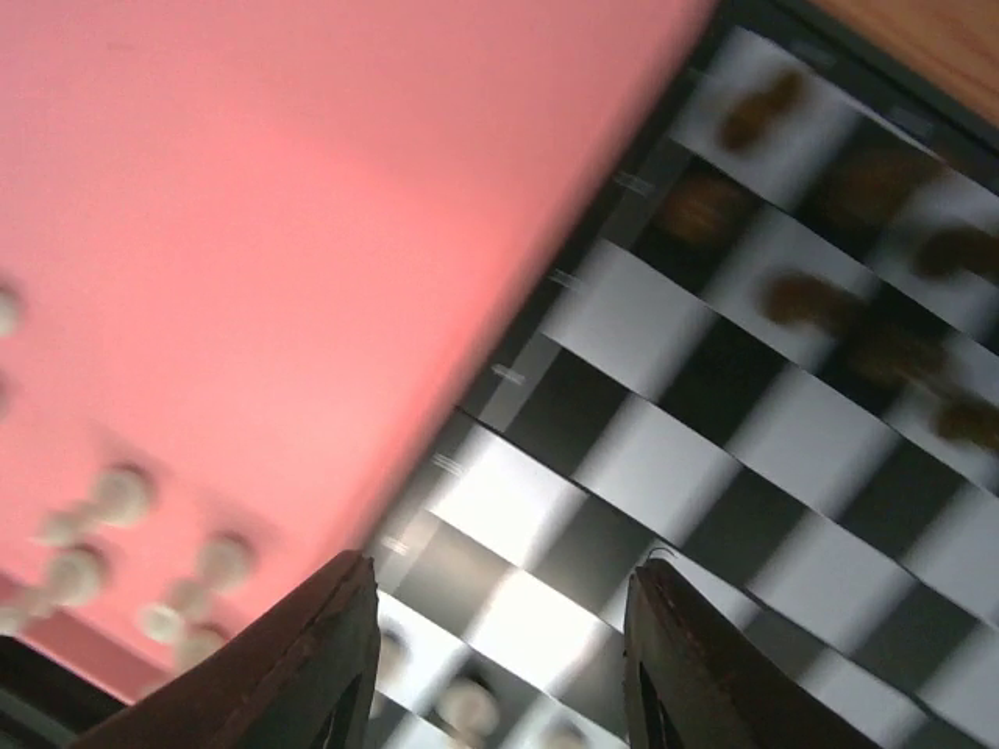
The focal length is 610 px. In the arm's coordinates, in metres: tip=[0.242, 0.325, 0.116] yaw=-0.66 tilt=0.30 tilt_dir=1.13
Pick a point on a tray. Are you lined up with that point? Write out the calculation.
Tray: at (314, 205)
Spot straight below the gripper: (529, 440)
Error right in the picture: about -0.067 m
Error up in the picture: about 0.070 m
Picture right, in the arm's axes = (cos(yaw), sin(yaw)) = (cos(-0.66), sin(-0.66)) = (0.790, -0.613)
Picture up, in the arm's axes = (-sin(yaw), cos(yaw)) = (0.613, 0.790)
Move = error right * picture right + error up * picture up = -0.067 * (0.790, -0.613) + 0.070 * (0.613, 0.790) = (-0.010, 0.096) m
New position = tip + move = (0.242, 0.325) + (-0.010, 0.096) = (0.232, 0.421) m
Length of the move = sqrt((-0.010)^2 + 0.096^2) = 0.097 m
Lined up (within 0.02 m)? 0.097 >= 0.02, so no
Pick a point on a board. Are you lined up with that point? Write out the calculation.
Board: at (625, 328)
Spot straight below the gripper: (529, 440)
Error right in the picture: about 0.026 m
Error up in the picture: about 0.034 m
Picture right, in the arm's axes = (cos(yaw), sin(yaw)) = (cos(-0.66), sin(-0.66)) = (0.790, -0.613)
Picture up, in the arm's axes = (-sin(yaw), cos(yaw)) = (0.613, 0.790)
Move = error right * picture right + error up * picture up = 0.026 * (0.790, -0.613) + 0.034 * (0.613, 0.790) = (0.041, 0.011) m
New position = tip + move = (0.242, 0.325) + (0.041, 0.011) = (0.283, 0.336) m
Length of the move = sqrt(0.041^2 + 0.011^2) = 0.042 m
Lined up (within 0.02 m)? 0.042 >= 0.02, so no
